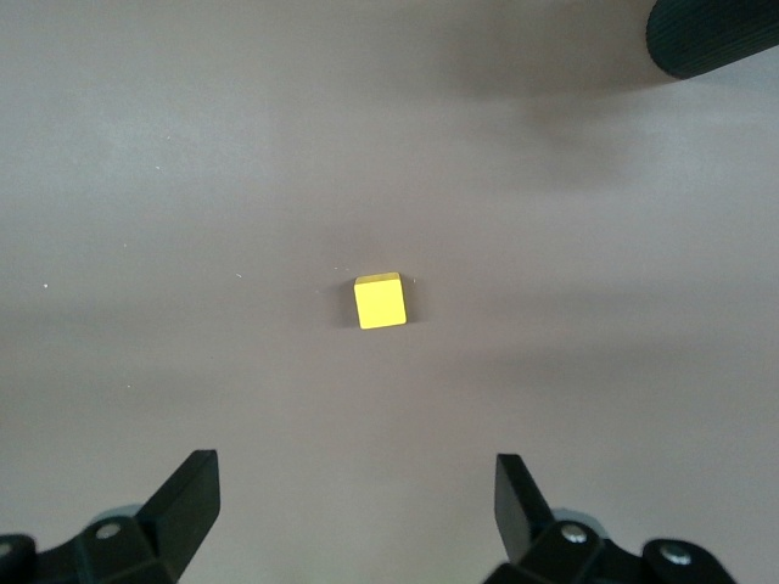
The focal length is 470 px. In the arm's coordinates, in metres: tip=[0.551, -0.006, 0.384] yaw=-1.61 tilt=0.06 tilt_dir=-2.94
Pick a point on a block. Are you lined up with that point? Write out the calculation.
Block: pixel (379, 302)
Going straight down, the gripper lands at: (374, 296)
Error right in the image ≈ 0.004 m
Error up in the image ≈ -0.007 m
Image right, in the arm's axes = (cos(yaw), sin(yaw)) = (cos(-1.61), sin(-1.61)) = (-0.039, -0.999)
Image up, in the arm's axes = (-sin(yaw), cos(yaw)) = (0.999, -0.039)
Move = error right × image right + error up × image up = 0.004 × (-0.039, -0.999) + (-0.007) × (0.999, -0.039) = (-0.007, -0.004) m
Target = tip + move = (0.551, -0.006) + (-0.007, -0.004) = (0.544, -0.010) m
Length of the move = √((-0.007)² + (-0.004)²) = 0.008 m
Lined up (within 0.02 m)? 0.008 < 0.02, so yes
